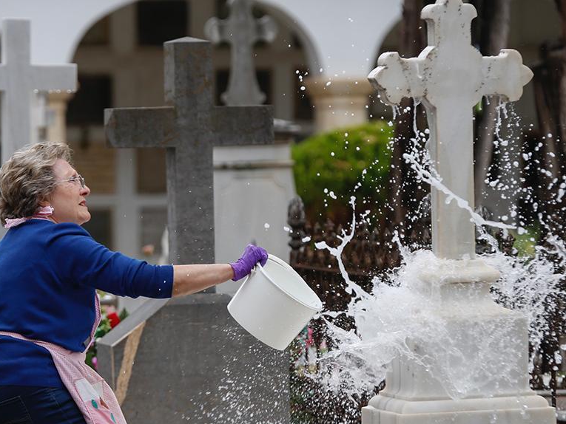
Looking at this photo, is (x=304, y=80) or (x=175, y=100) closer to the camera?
(x=175, y=100)

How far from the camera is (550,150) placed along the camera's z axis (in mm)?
18781

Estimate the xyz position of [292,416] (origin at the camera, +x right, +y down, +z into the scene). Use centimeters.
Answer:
(4, 92, 1285)

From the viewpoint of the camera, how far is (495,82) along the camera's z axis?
9.51 m

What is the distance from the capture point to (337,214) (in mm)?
35188

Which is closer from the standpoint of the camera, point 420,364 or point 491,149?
point 420,364

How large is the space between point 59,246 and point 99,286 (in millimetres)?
192

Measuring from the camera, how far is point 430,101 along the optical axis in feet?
30.7

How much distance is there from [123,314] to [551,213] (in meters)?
2.58

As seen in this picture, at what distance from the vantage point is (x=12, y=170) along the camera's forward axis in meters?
8.47

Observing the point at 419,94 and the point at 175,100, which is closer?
the point at 419,94

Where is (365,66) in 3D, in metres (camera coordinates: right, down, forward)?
(1.33, -2.35, 46.12)

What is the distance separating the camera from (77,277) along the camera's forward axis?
8.13 m

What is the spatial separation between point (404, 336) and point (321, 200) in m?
25.6

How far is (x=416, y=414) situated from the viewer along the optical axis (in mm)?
8995

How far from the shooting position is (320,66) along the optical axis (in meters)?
44.1

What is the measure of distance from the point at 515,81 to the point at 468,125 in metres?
0.25

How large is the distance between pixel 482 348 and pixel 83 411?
1.58 metres

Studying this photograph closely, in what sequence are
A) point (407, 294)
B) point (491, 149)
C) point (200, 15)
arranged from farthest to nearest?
point (200, 15) > point (491, 149) > point (407, 294)

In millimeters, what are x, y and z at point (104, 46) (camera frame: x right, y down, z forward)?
(-3473, -3221, 55829)

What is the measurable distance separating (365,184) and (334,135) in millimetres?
7438

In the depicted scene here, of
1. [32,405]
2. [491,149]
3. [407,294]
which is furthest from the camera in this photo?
[491,149]

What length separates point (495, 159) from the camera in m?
20.5
